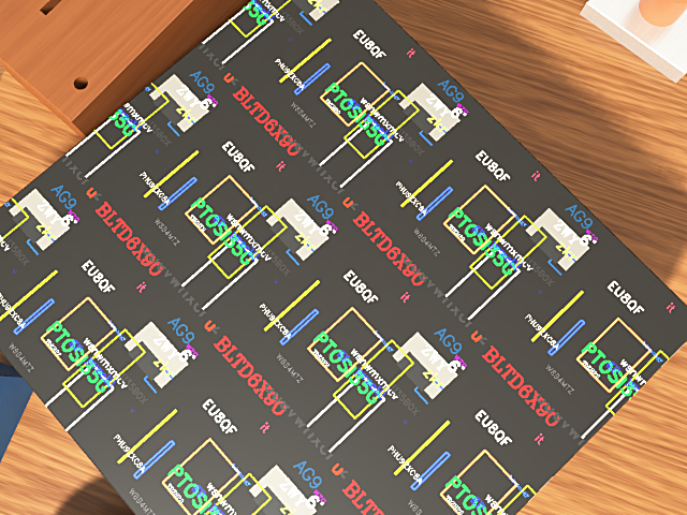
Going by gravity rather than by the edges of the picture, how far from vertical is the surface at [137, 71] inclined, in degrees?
0°
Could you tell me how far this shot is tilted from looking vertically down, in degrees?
11°
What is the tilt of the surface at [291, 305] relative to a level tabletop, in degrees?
0°
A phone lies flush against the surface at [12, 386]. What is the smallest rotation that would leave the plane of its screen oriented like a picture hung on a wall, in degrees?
0°
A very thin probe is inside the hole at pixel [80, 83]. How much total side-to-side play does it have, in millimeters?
7 mm
